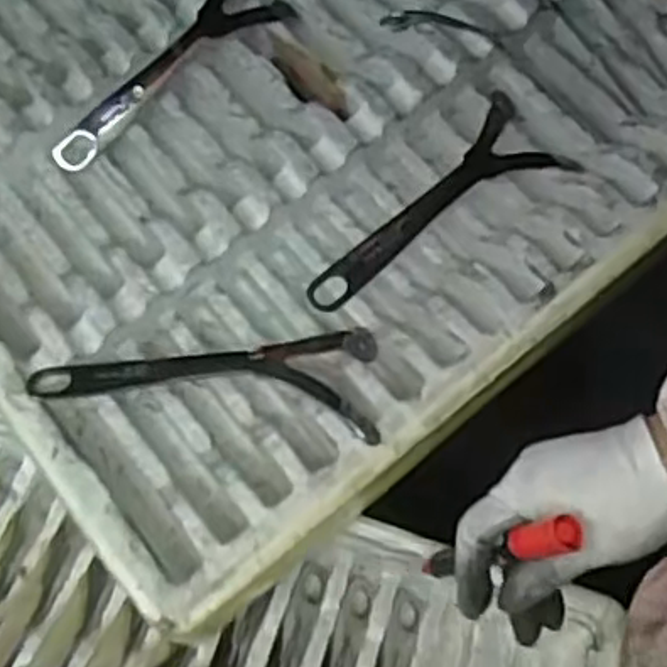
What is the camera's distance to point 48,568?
0.658 metres

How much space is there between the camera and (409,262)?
66.7cm

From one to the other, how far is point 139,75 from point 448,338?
0.300 meters

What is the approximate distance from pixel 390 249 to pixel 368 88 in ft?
0.416

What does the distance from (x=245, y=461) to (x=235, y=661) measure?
0.131 meters

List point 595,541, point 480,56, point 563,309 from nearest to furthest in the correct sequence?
point 595,541, point 563,309, point 480,56

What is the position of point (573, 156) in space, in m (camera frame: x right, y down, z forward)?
(0.169, -0.126, 0.676)

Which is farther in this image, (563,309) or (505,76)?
(505,76)

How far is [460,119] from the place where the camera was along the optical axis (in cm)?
70.4

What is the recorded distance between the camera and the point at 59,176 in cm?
68.0

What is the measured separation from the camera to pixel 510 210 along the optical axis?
2.196 feet

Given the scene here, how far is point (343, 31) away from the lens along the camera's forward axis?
708 mm

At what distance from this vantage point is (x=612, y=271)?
60.3 centimetres

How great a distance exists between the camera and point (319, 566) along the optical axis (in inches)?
27.31

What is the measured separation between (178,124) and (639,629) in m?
0.460

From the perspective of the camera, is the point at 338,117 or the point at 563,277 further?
the point at 338,117

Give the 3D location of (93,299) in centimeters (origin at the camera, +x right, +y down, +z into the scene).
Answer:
(-15.7, -2.2, 61.6)

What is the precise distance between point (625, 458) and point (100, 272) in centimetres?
40.3

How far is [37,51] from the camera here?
29.39 inches

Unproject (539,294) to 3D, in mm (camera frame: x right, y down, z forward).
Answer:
(131, -25, 613)

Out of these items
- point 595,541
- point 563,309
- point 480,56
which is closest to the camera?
point 595,541

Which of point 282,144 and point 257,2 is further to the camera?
point 257,2

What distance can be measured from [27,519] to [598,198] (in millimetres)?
466
